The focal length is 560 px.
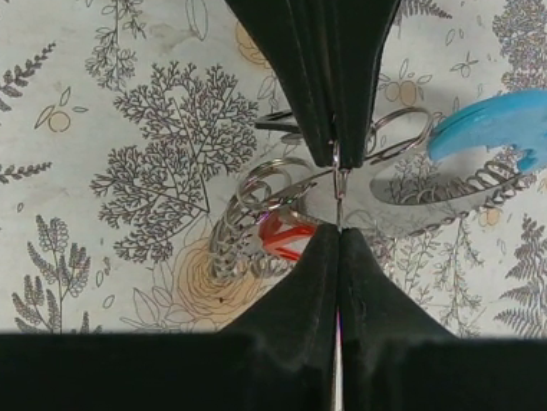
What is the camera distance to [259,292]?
25.9cm

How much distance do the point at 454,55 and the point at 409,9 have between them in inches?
1.46

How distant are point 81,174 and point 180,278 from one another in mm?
58

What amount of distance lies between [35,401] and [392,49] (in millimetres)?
261

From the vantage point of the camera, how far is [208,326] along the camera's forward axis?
251 mm

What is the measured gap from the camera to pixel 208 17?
0.231 meters

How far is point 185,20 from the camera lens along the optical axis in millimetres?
227

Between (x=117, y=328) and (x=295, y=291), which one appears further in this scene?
(x=117, y=328)

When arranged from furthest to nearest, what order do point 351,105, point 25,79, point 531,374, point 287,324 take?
point 25,79 → point 351,105 → point 287,324 → point 531,374

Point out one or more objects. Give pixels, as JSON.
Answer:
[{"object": "small red plastic tag", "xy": [284, 236]}]

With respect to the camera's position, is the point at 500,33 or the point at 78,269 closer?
the point at 78,269

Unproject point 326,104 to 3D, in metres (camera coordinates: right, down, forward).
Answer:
(0.012, -0.022, 0.123)

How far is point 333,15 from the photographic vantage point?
0.321ft

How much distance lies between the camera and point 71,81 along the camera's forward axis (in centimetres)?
21.3

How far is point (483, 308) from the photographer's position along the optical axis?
322 mm

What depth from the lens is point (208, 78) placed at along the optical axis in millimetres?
234

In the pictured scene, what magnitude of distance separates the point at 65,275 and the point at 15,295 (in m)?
0.018

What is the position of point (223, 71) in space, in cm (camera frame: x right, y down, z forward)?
(-2.1, -5.6, 23.6)
